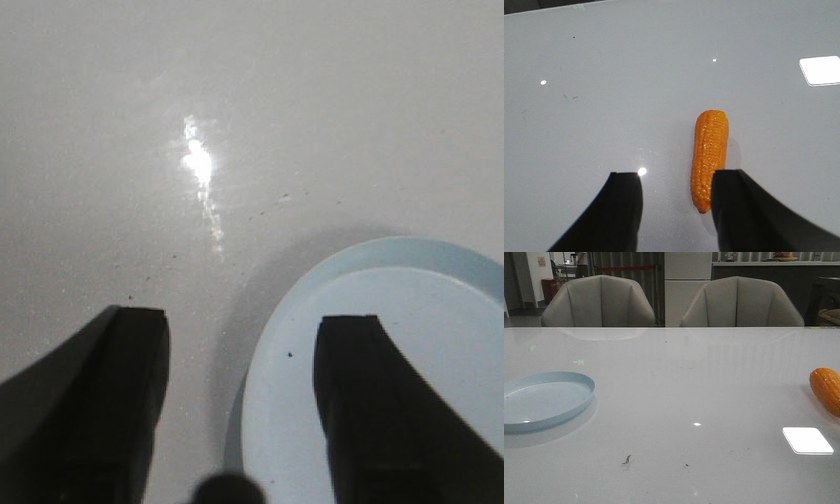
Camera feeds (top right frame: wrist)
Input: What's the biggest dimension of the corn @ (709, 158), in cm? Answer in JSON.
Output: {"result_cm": 13.2}
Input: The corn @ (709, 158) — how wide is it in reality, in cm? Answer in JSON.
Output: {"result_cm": 4.0}
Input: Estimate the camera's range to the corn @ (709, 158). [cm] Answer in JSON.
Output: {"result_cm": 30.0}
